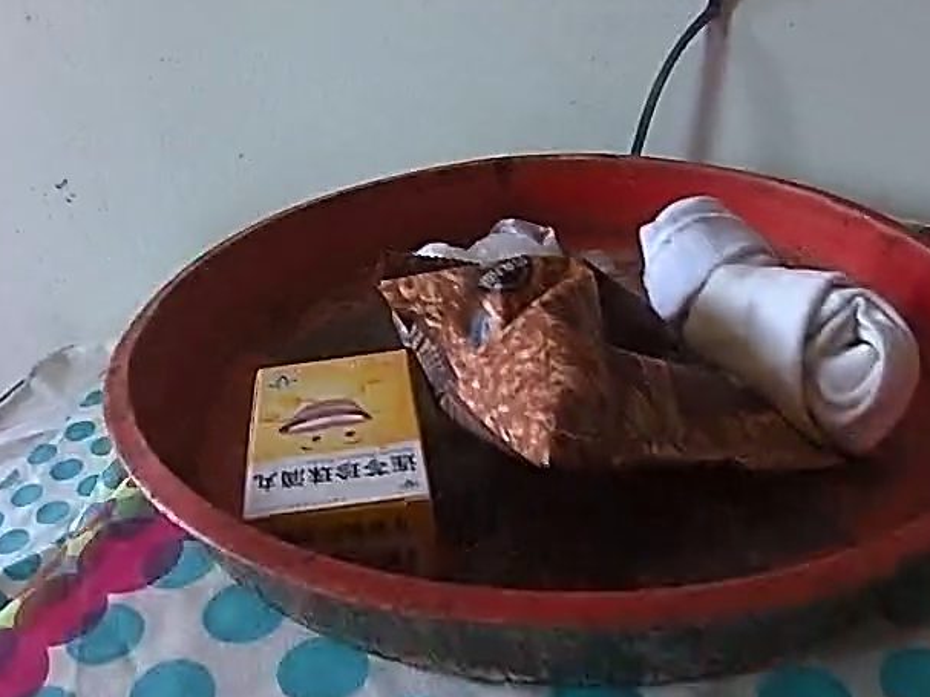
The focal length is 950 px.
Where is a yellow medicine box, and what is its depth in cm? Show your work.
Location: (337, 464)
Edges: (247, 461), (425, 461)
Span in the image = 425 - 247 = 178 px
Real span ≈ 5.2 cm
Distance from the camera = focal length · real span / span in the image = 950 · 5.2 / 178 = 27.8 cm
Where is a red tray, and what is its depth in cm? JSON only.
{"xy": [517, 596], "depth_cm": 20.4}
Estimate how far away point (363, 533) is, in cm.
24.9
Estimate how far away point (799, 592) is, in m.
0.200
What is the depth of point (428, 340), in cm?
30.6
